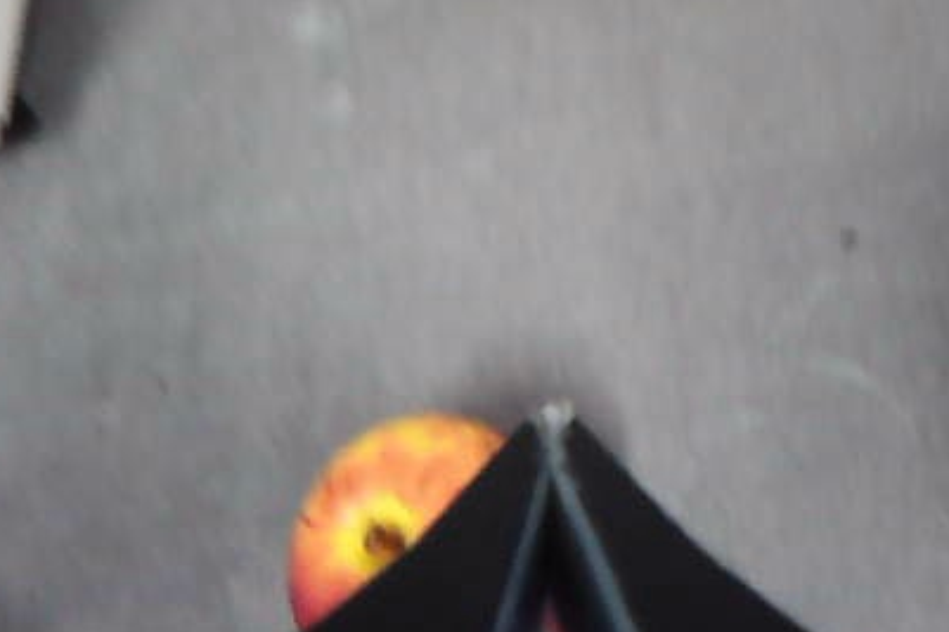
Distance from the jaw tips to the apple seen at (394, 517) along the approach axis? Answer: Looks like 11.5 centimeters.
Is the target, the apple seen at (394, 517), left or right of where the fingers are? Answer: My answer: left.
